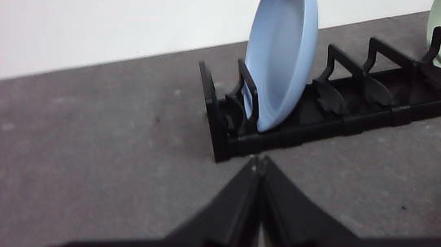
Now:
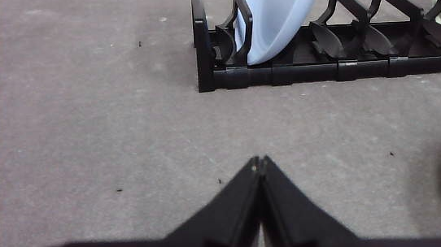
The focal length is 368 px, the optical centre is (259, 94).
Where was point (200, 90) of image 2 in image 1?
[216, 161]
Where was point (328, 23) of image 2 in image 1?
[330, 78]
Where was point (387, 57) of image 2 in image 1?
[389, 107]
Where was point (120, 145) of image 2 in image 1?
[146, 227]
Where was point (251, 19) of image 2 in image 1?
[255, 91]
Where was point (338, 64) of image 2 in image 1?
[344, 120]
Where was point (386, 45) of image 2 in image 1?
[386, 95]
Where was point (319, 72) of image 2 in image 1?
[326, 130]
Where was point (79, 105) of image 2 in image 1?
[107, 189]
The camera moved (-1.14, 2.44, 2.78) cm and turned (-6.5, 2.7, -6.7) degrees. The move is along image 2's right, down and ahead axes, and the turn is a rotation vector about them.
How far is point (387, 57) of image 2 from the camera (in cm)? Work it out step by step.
In image 1: (389, 107)
Lens distortion: small
With the camera's turn undone = (389, 107) rotated by (6.5, -2.7, 6.7) degrees = (370, 79)
Shift in y = 79 - 57 = 22 px
Pixels from centre = 79 - 94 = -15 px
Depth = (focal length × move down - pixels from centre × move ahead) / shift = (368 × 2.44 - (-15) × 2.78) / 22 = (897.92 - (-41.7)) / 22 = 939.62 / 22 = 42.7 cm
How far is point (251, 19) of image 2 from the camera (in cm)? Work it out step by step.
In image 1: (255, 91)
Lens distortion: small
With the camera's turn undone = (255, 91) rotated by (6.5, -2.7, 6.7) degrees = (240, 48)
Shift in y = 48 - 19 = 29 px
Pixels from centre = 48 - 94 = -46 px
Depth = (focal length × move down - pixels from centre × move ahead) / shift = (368 × 2.44 - (-46) × 2.78) / 29 = (897.92 - (-127.88)) / 29 = 1025.8 / 29 = 35.4 cm
